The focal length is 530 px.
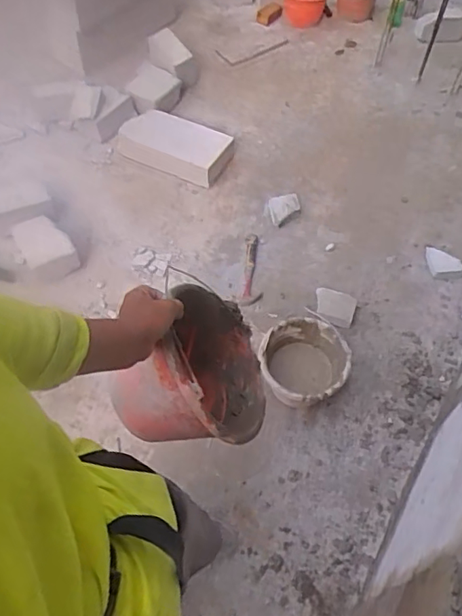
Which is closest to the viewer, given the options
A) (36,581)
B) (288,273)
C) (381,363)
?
(36,581)

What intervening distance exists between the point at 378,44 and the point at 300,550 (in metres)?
2.350

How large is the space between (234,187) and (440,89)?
1.191 m

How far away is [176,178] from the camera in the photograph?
80.65 inches

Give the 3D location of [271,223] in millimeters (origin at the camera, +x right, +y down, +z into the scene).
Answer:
(150, -312, 1949)

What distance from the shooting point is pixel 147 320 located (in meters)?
0.642

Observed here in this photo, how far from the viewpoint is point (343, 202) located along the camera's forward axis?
2.068 m

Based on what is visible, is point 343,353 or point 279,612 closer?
point 279,612

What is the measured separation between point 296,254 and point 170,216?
50.3cm

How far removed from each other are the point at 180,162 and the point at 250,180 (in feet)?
0.956

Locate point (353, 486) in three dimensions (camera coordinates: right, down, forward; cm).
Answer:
(32.8, 47.6, 139.7)

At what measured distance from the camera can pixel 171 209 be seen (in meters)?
2.002

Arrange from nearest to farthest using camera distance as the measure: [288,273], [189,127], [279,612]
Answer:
[279,612] → [288,273] → [189,127]

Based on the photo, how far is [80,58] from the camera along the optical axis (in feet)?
7.768

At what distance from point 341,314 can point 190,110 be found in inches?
48.12

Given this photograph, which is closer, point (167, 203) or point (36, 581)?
point (36, 581)

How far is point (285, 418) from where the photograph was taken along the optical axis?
150.1 centimetres

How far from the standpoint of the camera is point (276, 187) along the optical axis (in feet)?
6.802

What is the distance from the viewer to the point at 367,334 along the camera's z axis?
165.7cm

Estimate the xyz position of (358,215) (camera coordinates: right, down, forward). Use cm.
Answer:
(48.6, -35.3, 200.8)

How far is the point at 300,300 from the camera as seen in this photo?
68.50 inches

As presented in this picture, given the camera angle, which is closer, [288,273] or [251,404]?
[251,404]

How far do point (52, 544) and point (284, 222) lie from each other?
67.96 inches
